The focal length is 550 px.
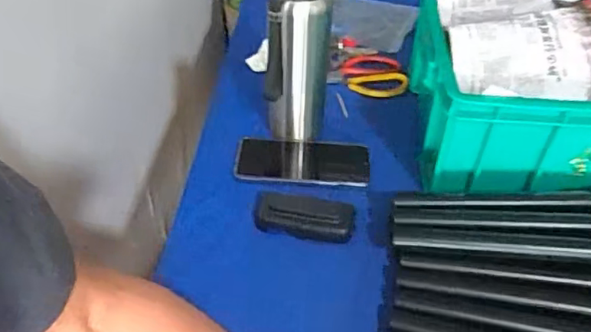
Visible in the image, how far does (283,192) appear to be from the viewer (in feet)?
2.121

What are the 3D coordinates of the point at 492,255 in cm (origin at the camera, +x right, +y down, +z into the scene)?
(19.8, 9.0, 54.2)

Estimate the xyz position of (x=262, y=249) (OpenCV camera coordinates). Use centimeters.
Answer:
(-3.5, 9.0, 58.9)

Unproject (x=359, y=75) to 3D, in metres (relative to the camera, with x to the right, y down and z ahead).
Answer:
(0.096, -0.133, 0.835)

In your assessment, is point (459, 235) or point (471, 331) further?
point (459, 235)

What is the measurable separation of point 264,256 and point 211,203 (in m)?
0.095

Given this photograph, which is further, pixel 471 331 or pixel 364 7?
pixel 364 7

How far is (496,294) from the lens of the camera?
1.712 ft

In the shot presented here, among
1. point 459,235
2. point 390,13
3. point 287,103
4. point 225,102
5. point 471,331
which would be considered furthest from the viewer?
point 390,13

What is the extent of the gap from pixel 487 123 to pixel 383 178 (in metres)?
0.161

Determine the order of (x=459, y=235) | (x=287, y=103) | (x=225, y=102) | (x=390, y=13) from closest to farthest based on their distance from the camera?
(x=459, y=235) → (x=287, y=103) → (x=225, y=102) → (x=390, y=13)

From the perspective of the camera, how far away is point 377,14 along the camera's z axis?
97.6 cm

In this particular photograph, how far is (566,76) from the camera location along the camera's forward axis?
60.3 cm

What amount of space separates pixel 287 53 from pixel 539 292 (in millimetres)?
368

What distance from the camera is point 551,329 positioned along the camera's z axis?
1.619ft

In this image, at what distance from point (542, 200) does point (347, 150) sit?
0.241 meters

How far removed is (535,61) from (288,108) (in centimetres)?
28.3

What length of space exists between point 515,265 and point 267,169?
0.302 metres

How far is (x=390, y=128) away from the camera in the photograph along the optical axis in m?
0.759

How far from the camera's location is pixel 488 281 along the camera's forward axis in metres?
0.534

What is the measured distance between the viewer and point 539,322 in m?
0.499

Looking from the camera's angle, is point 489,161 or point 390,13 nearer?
point 489,161

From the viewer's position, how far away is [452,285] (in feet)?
1.748
